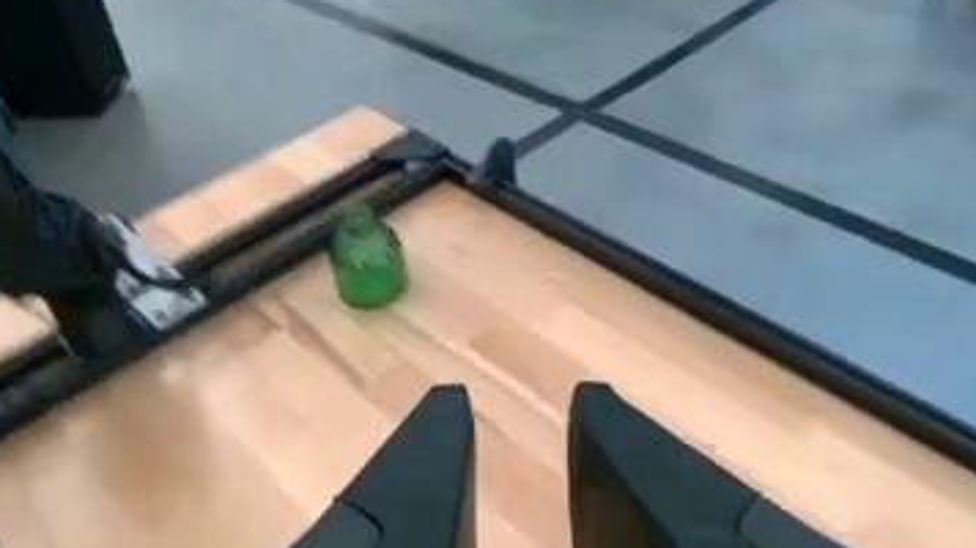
Question: need width of the narrow green vase
In cm, please.
Answer: about 6.1 cm

Question: Checking: how far is the narrow green vase from my camera right now in cm?
Answer: about 75.8 cm

